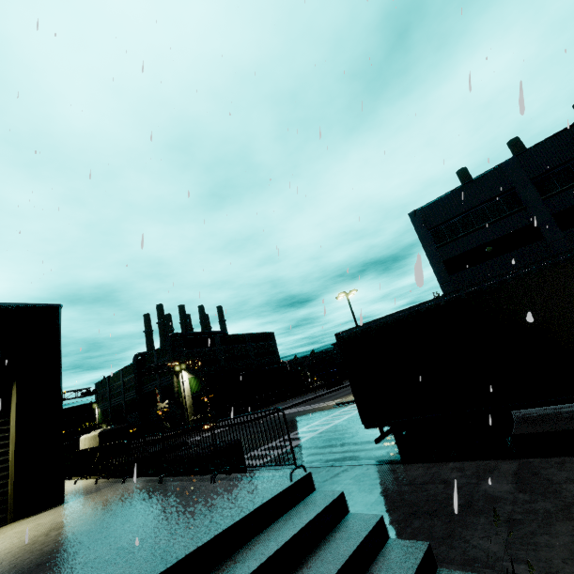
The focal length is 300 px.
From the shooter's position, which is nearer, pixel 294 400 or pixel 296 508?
pixel 296 508

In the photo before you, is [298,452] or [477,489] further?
[298,452]

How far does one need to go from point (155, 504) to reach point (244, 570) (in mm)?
2883

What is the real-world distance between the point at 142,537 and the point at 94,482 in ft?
24.6

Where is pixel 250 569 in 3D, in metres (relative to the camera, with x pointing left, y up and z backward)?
(0.36, -2.76, -2.94)

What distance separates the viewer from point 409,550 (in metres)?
3.45

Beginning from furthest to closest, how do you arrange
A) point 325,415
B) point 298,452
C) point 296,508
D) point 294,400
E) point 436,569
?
point 294,400, point 325,415, point 298,452, point 296,508, point 436,569

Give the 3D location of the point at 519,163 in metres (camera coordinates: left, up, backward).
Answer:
(-18.46, 9.70, -23.93)

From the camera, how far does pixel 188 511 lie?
4.27m

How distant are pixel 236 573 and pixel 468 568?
9.90 ft

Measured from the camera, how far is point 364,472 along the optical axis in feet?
26.9

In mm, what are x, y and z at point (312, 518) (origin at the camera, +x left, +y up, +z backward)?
(-304, -2811, -3671)

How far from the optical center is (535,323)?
6503mm

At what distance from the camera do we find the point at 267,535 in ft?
11.6

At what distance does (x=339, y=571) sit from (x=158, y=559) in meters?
1.83

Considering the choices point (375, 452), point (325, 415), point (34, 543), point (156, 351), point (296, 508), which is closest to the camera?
point (296, 508)

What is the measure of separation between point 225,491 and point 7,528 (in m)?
5.38

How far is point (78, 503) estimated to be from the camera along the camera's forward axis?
6856 mm

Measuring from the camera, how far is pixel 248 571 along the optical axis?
292 centimetres

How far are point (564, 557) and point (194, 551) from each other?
4287mm

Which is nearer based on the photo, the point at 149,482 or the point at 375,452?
the point at 149,482

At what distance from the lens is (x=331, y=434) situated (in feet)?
51.4

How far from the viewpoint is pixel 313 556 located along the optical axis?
11.1 feet
